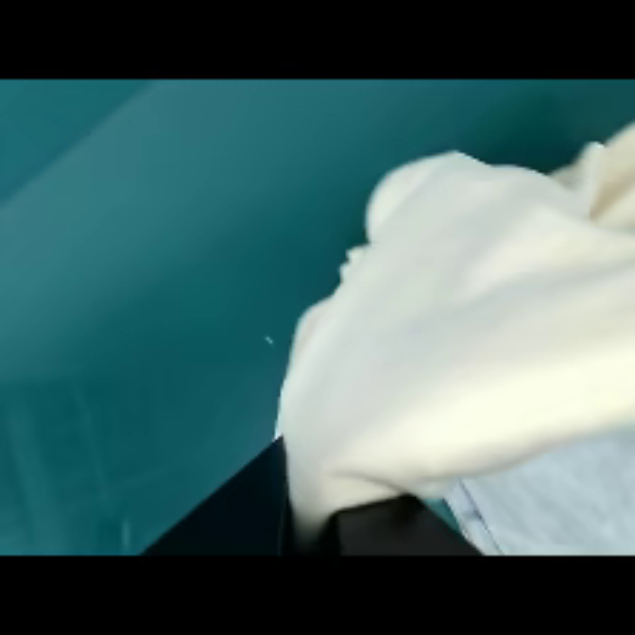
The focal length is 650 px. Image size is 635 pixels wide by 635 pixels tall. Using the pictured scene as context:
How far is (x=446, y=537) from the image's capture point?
0.107 m

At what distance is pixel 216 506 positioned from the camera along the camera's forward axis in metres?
0.122

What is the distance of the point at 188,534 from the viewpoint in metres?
0.111
